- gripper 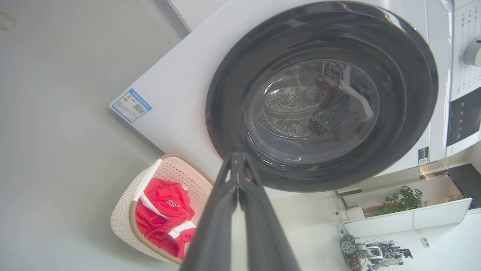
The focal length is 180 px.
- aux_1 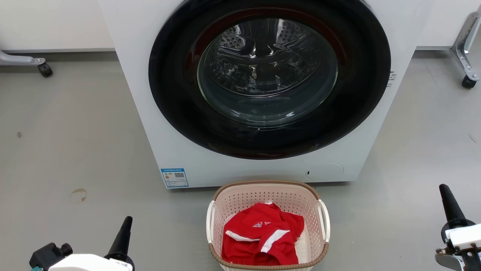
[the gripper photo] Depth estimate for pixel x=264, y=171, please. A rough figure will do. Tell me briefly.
Maybe 52 centimeters.

